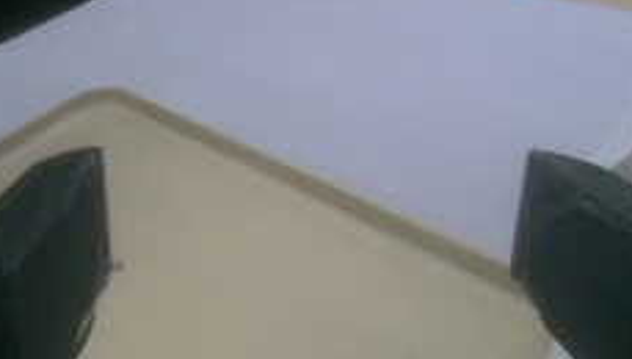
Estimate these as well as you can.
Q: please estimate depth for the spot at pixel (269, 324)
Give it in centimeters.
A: 27.8 centimeters
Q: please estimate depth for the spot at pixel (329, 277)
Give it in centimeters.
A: 29.5 centimeters
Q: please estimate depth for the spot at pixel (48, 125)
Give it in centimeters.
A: 42.0 centimeters
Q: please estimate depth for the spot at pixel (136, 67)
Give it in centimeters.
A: 48.1 centimeters
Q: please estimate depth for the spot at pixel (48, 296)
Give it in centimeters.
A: 7.0 centimeters
